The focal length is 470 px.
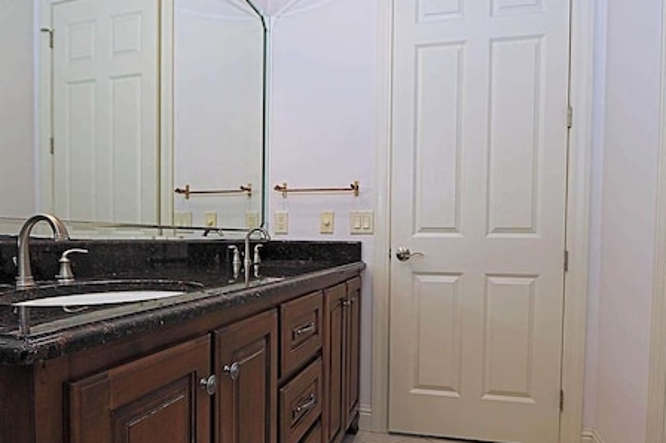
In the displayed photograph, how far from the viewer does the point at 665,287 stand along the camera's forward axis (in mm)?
1338

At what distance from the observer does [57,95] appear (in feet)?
4.37

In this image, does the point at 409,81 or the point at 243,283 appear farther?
the point at 409,81

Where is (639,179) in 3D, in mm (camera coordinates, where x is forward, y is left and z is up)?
(1593, -1041, 141)

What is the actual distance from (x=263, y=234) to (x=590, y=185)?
150cm

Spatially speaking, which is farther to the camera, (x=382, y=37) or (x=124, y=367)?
(x=382, y=37)

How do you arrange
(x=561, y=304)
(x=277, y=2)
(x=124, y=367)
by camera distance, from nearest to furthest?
(x=124, y=367), (x=561, y=304), (x=277, y=2)

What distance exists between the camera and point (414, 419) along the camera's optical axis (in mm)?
2207

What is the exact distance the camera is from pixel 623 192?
68.5 inches

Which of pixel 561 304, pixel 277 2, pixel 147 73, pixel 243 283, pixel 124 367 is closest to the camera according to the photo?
pixel 124 367

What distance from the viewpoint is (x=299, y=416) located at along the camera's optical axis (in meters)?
1.39

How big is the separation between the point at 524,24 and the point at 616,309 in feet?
4.25

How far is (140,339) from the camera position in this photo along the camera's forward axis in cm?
71

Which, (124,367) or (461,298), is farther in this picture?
(461,298)

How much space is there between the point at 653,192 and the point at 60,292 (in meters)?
1.70

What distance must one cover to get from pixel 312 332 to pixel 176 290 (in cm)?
48

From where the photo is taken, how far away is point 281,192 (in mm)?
2430

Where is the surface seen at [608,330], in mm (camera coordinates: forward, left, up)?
(1846, -1110, -440)

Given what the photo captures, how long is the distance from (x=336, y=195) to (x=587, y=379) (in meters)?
1.42

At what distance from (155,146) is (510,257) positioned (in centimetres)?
157

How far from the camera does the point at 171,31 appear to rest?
1894 mm

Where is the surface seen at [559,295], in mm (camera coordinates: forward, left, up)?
(2065, -1012, -330)

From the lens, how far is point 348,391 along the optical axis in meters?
2.02
